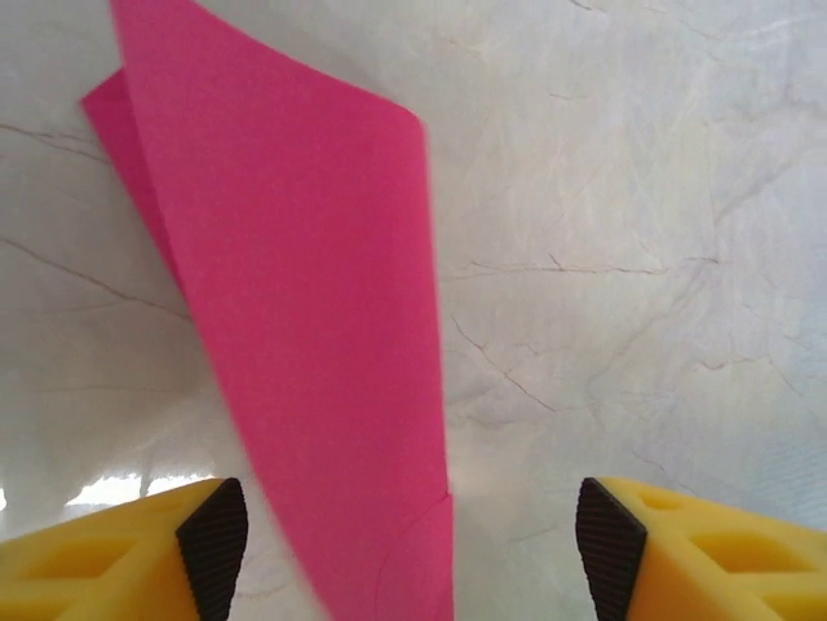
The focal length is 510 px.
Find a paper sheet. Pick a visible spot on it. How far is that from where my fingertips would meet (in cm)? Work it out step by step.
Where the fingertips would meet: at (410, 504), depth ≈ 9.3 cm
Paper sheet: at (310, 324), depth ≈ 12.5 cm
Ahead = object depth − fingertip depth = 12.5 − 9.3 = 3.2 cm
Right of the fingertips ≈ -2.4 cm
Down from the fingertips ≈ -3.2 cm
Straight-line distance = √(ahead² + right² + down²) = √(3.2² + (-2.4)² + (-3.2)²) = 5.1 cm
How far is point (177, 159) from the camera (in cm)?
10.4
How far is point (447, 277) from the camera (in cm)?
14.6
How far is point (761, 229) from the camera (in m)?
0.23
